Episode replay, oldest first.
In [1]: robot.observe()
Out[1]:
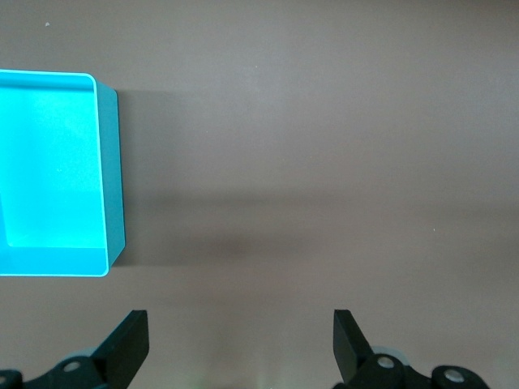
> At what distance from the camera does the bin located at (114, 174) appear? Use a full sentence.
From where the picture was taken, the bin located at (114, 174) is about 54.4 cm away.
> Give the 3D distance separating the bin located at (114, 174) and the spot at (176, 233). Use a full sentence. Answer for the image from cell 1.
The spot at (176, 233) lies at a distance from the bin located at (114, 174) of about 15.9 cm.
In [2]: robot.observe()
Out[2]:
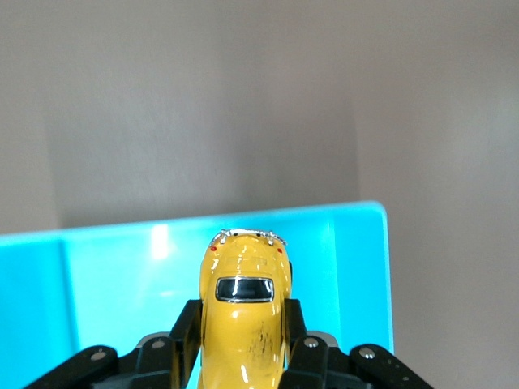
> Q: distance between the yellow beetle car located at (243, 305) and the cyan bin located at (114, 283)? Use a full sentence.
The segment joining the yellow beetle car located at (243, 305) and the cyan bin located at (114, 283) has a length of 25.0 cm.
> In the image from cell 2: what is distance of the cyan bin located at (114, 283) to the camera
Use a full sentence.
The cyan bin located at (114, 283) has a depth from the camera of 33.3 cm.
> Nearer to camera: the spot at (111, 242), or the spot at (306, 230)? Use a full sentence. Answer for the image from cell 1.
Measured from the camera, the closer of the spot at (111, 242) and the spot at (306, 230) is the spot at (111, 242).
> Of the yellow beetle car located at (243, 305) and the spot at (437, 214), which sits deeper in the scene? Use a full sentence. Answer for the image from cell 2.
In terms of distance to the camera, between the yellow beetle car located at (243, 305) and the spot at (437, 214) the larger belongs to the spot at (437, 214).
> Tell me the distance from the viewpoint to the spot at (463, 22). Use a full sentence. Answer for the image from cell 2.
The spot at (463, 22) is at a depth of 38.7 cm.
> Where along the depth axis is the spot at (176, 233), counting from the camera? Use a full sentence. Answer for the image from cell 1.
The range from the camera to the spot at (176, 233) is 61.6 cm.
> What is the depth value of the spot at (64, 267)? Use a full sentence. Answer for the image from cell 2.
Relative to the camera, the spot at (64, 267) sits at a depth of 32.2 cm.
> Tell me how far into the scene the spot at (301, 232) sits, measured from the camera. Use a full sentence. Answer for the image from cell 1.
Measured from the camera, the spot at (301, 232) is 62.6 cm away.
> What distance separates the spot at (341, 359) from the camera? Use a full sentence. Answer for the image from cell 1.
From the lens, the spot at (341, 359) is about 13.1 cm away.
